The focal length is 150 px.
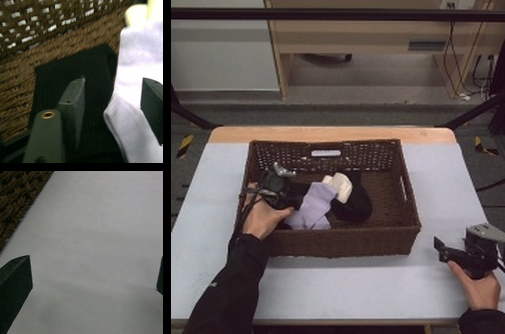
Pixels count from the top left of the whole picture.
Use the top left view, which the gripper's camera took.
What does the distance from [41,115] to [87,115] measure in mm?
58

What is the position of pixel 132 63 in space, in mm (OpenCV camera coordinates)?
(51, -18, 143)

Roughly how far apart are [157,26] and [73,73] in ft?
0.29

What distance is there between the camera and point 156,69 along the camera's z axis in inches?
5.36

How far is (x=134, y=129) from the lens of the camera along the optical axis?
0.11 metres

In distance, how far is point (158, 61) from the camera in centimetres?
13.5

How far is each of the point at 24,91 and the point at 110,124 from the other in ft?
0.32

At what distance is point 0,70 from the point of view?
0.18 metres

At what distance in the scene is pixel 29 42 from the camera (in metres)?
0.18

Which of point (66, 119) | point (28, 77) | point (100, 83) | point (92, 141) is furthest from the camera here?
point (28, 77)

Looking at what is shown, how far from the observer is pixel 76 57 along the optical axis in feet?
0.51

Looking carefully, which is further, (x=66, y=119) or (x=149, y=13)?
(x=149, y=13)

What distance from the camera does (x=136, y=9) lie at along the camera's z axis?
163mm

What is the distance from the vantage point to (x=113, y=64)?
155 mm

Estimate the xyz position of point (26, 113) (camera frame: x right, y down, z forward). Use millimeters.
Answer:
(-54, 32, 153)

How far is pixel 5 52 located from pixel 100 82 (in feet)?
0.39

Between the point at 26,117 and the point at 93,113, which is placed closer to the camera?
the point at 93,113

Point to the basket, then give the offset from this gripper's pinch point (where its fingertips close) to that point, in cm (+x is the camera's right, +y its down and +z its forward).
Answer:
(5, 43), offset (-10.6, -4.9, 6.1)

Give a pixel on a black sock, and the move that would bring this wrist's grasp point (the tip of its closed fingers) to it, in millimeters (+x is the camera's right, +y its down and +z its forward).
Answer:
(72,68), offset (-31, -21, 40)
